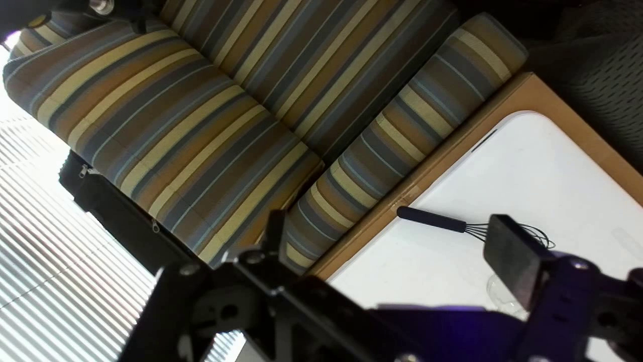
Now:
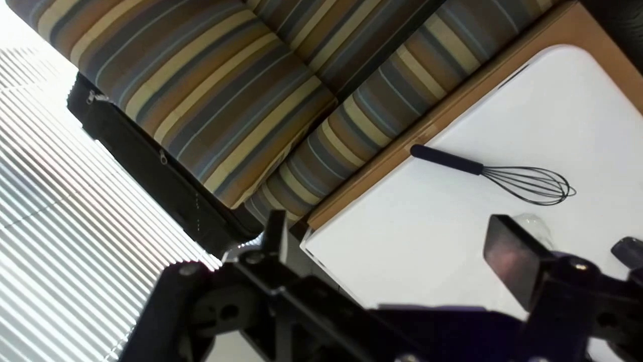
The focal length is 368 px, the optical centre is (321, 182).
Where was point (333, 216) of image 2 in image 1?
[328, 278]
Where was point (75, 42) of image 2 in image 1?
[73, 127]
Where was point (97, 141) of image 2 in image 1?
[89, 212]
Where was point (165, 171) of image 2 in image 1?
[157, 239]
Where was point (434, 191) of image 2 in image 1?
[423, 248]
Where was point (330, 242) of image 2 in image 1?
hidden
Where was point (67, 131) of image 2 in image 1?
[60, 206]
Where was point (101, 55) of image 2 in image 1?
[98, 137]
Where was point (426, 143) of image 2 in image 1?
[410, 204]
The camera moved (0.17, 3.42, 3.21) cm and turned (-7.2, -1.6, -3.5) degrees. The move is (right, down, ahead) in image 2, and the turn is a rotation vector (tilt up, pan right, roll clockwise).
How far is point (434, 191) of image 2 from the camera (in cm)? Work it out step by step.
In image 1: (423, 248)
Lens distortion: small
With the camera's turn undone = (423, 248) rotated by (7.2, 1.6, 3.5) degrees = (430, 208)
Shift in y = 208 - 191 = 17 px
Pixels from centre = 208 - 182 = 26 px
Depth = (focal length · move down - pixels from centre · move ahead) / shift = (368 · 3.42 - 26 · 3.21) / 17 = (1258.56 - 83.46) / 17 = 1175.1 / 17 = 69.1 cm
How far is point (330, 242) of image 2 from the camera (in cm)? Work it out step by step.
In image 1: hidden, so can't triangulate
Depth ≈ 81.0 cm
